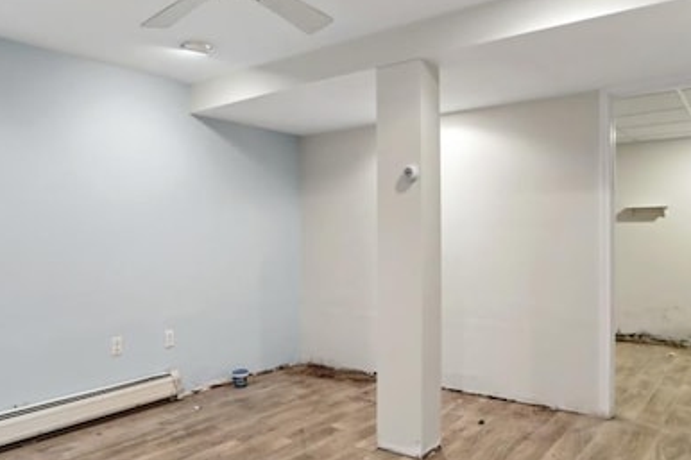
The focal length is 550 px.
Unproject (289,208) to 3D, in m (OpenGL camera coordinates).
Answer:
(-0.54, 0.21, -5.19)

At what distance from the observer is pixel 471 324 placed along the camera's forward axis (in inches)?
168

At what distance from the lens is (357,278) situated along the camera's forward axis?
4926mm

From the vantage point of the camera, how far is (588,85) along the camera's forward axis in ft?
11.6

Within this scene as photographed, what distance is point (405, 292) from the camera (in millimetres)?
3012

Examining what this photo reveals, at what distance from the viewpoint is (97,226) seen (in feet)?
12.1

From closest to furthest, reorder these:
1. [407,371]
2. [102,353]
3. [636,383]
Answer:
1. [407,371]
2. [102,353]
3. [636,383]

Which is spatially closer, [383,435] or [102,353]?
[383,435]

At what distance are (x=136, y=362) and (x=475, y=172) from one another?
2.88 meters

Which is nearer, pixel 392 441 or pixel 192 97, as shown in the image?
pixel 392 441

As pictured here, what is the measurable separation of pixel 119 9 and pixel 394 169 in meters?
1.70

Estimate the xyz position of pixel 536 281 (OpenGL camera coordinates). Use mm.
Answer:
(1366, -369, -3962)

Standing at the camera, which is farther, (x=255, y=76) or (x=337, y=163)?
(x=337, y=163)

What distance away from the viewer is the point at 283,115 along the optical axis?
4.41 metres

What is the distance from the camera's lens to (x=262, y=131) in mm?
4912

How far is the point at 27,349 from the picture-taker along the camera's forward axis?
3324 mm

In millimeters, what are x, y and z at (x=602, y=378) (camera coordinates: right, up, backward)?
(1700, -980, -3686)

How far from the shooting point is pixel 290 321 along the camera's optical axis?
17.1ft

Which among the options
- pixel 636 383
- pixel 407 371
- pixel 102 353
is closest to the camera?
pixel 407 371

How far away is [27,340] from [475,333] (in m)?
3.08

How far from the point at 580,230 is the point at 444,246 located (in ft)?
3.40

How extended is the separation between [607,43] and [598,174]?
113 centimetres

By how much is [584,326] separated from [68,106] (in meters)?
3.74
